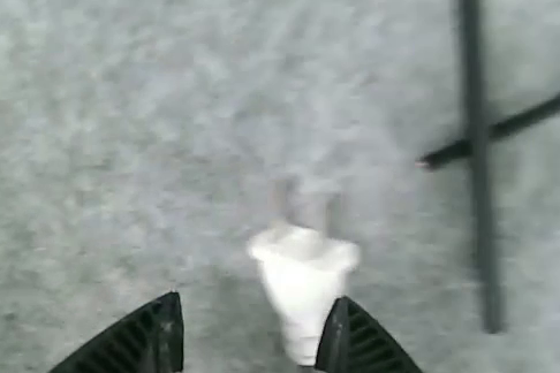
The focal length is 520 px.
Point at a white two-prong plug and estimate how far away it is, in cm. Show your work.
Pixel: (305, 265)
Endpoints: (247, 251), (343, 294)
Size in the image = √((343 − 247)² + (294 − 251)²) = 105 px
Actual size ≈ 2.9 cm
Depth = focal length × actual size / size in the image = 520 × 2.9 / 105 = 14.4 cm
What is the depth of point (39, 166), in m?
0.128
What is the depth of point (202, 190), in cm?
13.2
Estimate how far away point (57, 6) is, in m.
0.112
